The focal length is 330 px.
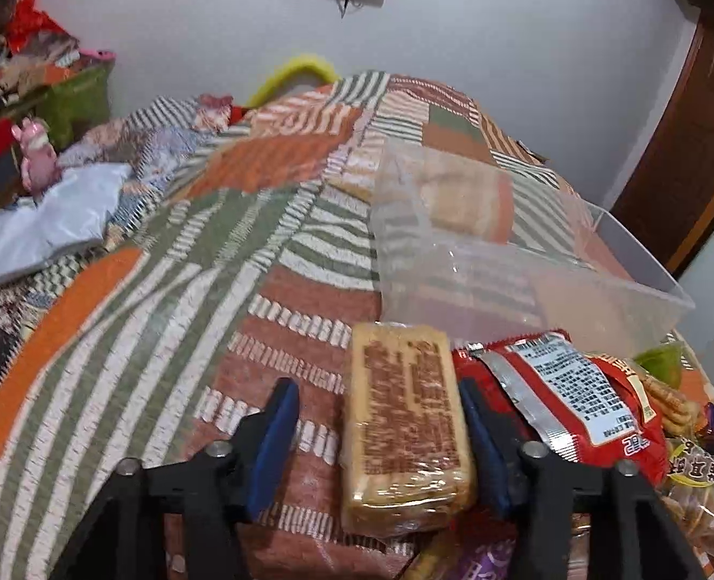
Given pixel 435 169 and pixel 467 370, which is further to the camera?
pixel 435 169

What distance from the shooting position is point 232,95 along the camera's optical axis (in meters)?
1.25

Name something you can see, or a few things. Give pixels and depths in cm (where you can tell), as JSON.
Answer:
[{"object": "patchwork quilt", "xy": [162, 287], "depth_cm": 19.0}, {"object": "clear plastic bin", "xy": [512, 255]}, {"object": "red snack bag", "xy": [566, 390], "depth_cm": 10.6}, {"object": "wooden door", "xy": [701, 131]}, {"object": "tan cracker pack", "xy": [405, 427], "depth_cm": 9.4}]

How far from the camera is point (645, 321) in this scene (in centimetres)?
17.6

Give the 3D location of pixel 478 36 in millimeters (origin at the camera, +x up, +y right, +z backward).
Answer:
(1184, 536, -1120)

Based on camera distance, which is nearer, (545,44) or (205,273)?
(205,273)

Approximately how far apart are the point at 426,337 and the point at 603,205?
2.60 m

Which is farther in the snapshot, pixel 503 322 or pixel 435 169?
pixel 435 169

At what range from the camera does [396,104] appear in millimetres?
501

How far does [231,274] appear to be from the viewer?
0.20 m

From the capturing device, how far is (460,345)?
0.580ft

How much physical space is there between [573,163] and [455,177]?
6.410ft

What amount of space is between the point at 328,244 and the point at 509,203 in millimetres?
222

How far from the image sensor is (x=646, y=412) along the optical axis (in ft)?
0.39

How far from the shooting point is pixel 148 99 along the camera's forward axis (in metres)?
1.15

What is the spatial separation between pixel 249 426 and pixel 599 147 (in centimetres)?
234.4

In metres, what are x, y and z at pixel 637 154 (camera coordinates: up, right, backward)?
(0.959, 1.881, -1.501)

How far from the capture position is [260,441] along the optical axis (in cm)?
8.1
